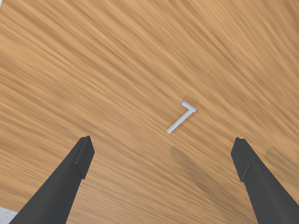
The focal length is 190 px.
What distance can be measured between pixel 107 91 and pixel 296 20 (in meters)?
0.149

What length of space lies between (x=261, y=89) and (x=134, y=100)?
10.9cm

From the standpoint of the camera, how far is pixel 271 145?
0.190m

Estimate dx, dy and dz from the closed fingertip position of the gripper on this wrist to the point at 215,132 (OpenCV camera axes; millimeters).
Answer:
(58, -1, 65)

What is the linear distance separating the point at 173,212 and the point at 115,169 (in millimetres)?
130

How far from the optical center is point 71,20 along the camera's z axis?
0.437ft

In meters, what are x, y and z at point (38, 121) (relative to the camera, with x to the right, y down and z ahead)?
(-0.112, 0.010, 0.194)

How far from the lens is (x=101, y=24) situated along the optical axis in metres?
0.133

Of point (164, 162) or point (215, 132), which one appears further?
point (164, 162)

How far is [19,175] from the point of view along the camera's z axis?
25.6cm

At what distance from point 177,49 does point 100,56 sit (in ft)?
0.198

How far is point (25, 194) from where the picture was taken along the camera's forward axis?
0.286 metres

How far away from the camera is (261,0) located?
116 mm

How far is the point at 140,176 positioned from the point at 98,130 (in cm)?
8.7

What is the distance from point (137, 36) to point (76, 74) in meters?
0.062

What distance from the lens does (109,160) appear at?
0.224 meters

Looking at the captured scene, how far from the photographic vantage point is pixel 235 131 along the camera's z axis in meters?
0.182

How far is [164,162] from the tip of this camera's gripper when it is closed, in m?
0.106

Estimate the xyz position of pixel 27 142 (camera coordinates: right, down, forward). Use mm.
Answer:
(-135, 34, 215)

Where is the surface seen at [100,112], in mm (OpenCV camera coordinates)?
(-46, 0, 181)

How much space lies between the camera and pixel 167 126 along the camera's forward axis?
0.185 m
